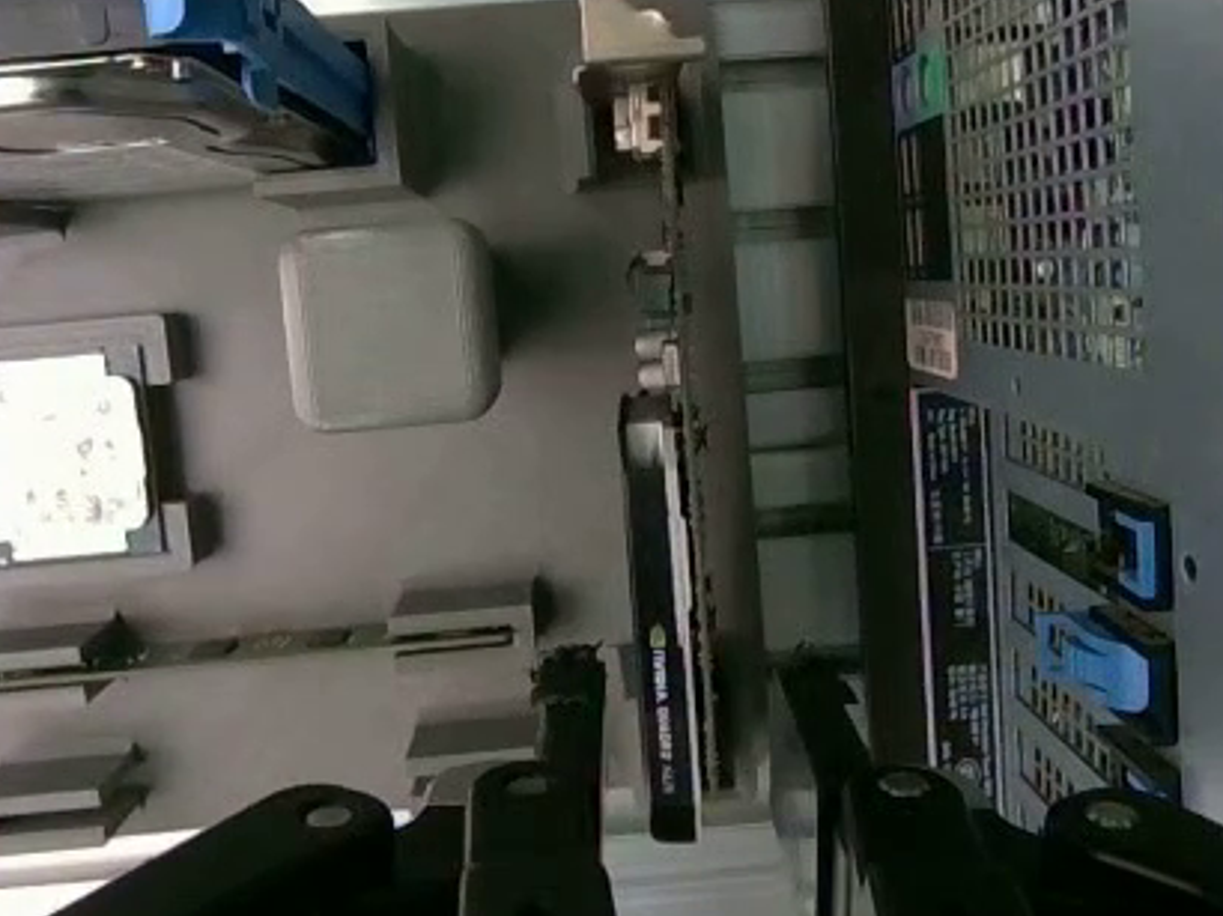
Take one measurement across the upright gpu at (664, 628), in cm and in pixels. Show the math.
Real size ≈ 9.2 cm
Endpoints: (647, 391), (681, 841)
Apparent size = √((681 − 647)² + (841 − 391)²) = 451 px
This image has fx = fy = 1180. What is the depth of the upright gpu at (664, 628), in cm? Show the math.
Depth = focal length × real size ÷ apparent size = 1180 × 9.2 ÷ 451 = 24.1 cm
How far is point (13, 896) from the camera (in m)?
0.32
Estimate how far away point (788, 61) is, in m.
0.31
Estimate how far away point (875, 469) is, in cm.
30.1
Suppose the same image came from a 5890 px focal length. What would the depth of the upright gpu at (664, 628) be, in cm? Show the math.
Depth = focal length × real size ÷ apparent size = 5890 × 9.2 ÷ 451 = 120.2 cm
